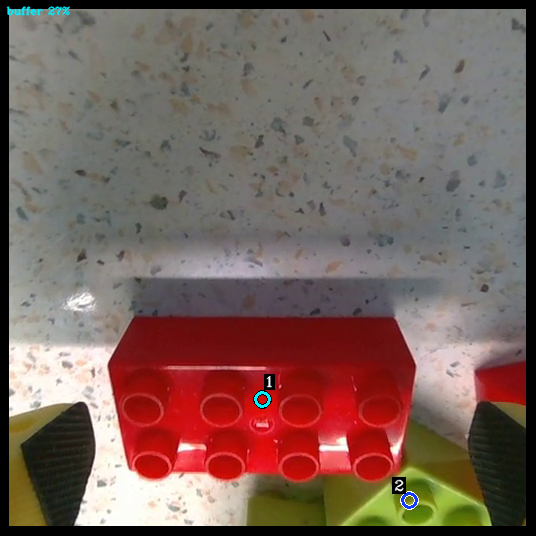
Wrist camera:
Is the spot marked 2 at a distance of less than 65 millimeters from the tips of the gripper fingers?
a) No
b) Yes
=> b
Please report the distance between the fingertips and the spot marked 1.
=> 7 millimeters
